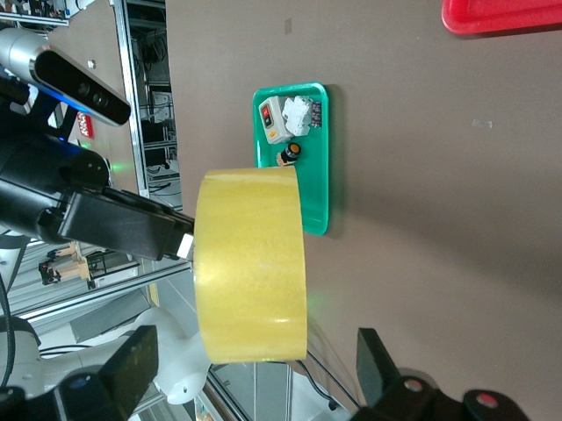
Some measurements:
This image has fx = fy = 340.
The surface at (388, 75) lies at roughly 59.4cm from the camera.
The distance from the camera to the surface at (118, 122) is 27.6cm.
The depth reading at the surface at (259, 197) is 15.1cm.
